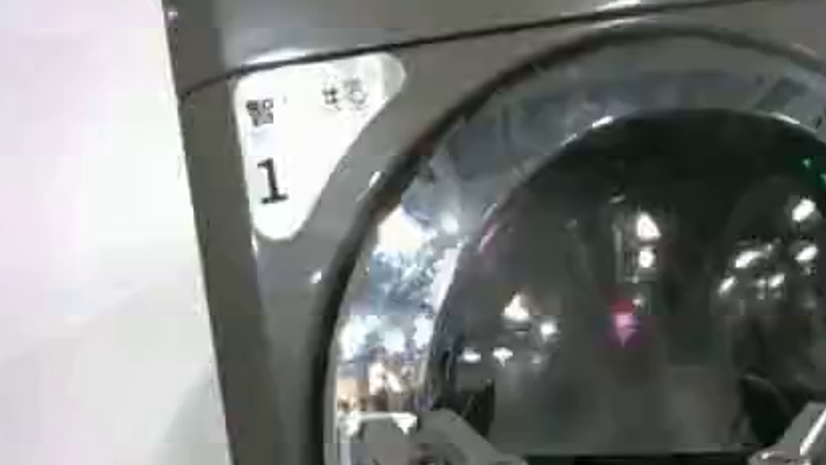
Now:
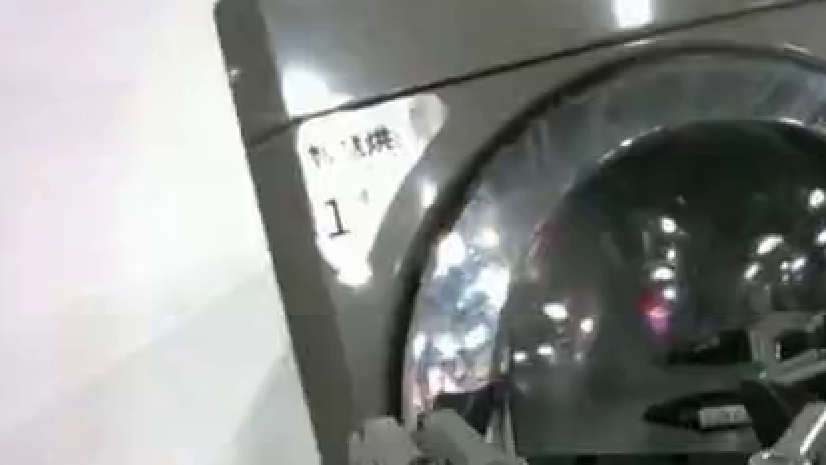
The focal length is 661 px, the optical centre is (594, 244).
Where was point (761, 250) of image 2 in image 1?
[739, 260]
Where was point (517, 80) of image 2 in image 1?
[488, 48]
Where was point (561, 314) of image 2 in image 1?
[517, 309]
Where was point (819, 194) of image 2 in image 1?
[805, 204]
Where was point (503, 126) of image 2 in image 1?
[468, 98]
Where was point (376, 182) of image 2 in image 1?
[318, 146]
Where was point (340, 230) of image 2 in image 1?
[273, 195]
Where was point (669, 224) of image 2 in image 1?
[642, 220]
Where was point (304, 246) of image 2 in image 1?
[233, 213]
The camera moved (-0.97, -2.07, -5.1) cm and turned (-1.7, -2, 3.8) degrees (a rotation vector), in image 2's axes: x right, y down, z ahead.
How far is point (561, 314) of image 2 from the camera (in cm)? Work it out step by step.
Match in image 1: (517, 309)
Lens distortion: small
Corrected for the turn = (517, 309) rotated by (1.7, 2, -3.8) degrees = (544, 293)
Disparity in y = 293 − 314 = -21 px
Pixels from centre = 293 − 244 = 49 px
Depth = (focal length × move down − pixels from centre × move ahead) / disparity = (661 × (-2.07) − 49 × (-5.1)) / (-21) = (-1368.27 − (-249.9)) / (-21) = -1118.37 / (-21) = 53.3 cm
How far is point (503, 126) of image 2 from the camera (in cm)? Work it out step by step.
Match in image 1: (468, 98)
Lens distortion: small
Corrected for the turn = (468, 98) rotated by (1.7, 2, -3.8) degrees = (481, 86)
Disparity in y = 86 − 126 = -40 px
Pixels from centre = 86 − 244 = -158 px
Depth = (focal length × move down − pixels from centre × move ahead) / disparity = (661 × (-2.07) − (-158) × (-5.1)) / (-40) = (-1368.27 − 805.8) / (-40) = -2174.07 / (-40) = 54.4 cm
